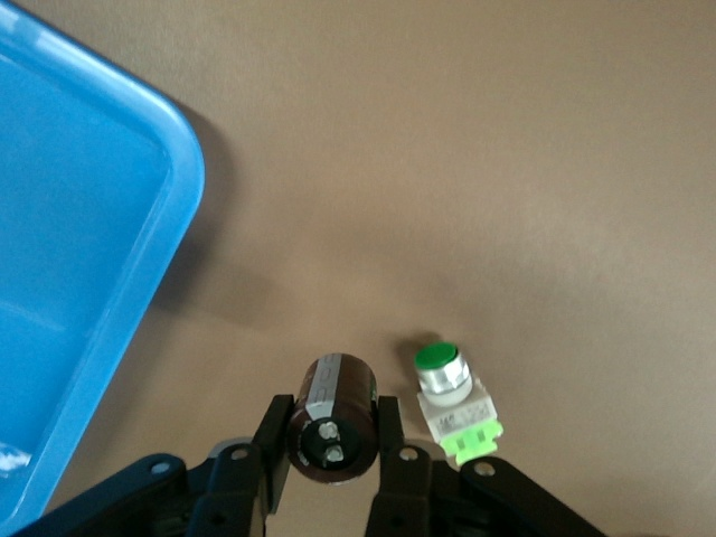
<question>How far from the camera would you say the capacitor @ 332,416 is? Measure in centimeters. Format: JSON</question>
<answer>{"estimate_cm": 13.7}</answer>
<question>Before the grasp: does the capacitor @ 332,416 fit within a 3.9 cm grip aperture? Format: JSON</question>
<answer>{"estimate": true}</answer>
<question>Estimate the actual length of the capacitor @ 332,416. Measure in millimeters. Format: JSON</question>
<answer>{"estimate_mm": 48}</answer>
